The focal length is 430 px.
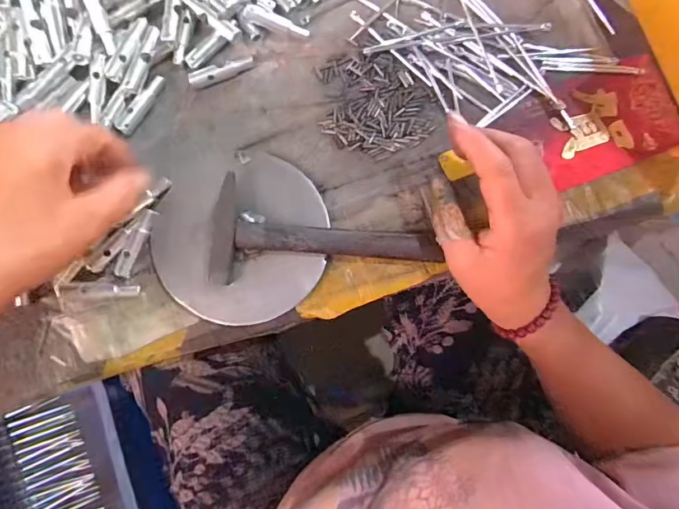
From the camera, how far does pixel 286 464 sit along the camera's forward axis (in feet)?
1.542

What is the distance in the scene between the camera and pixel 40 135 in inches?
9.91

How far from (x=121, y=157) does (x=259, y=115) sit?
4.11 inches

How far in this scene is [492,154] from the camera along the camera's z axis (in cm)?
26.7

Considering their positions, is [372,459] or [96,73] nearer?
[96,73]

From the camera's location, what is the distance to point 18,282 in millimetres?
237

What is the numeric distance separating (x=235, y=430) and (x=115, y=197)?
26.9cm

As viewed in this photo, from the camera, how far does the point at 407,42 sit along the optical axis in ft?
1.153

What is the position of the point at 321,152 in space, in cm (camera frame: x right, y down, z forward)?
(-1.4, -8.2, 34.6)

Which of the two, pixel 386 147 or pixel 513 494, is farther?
pixel 386 147

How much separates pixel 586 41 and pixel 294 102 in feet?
0.841

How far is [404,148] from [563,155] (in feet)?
0.440

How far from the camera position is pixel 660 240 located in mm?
1080

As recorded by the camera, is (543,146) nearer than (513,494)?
No

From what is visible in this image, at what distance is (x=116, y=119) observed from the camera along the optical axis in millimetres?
339

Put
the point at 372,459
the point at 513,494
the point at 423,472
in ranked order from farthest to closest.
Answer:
the point at 372,459 > the point at 423,472 > the point at 513,494

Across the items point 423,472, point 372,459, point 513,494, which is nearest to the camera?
point 513,494

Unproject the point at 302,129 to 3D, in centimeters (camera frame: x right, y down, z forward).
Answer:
(-2.8, -10.0, 34.7)

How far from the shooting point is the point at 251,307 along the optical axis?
330 mm

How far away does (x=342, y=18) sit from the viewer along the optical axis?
354mm

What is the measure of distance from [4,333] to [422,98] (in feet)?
1.166

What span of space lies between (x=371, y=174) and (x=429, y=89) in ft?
0.281

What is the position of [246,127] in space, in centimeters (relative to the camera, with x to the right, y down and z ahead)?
(-7.2, -10.0, 34.6)
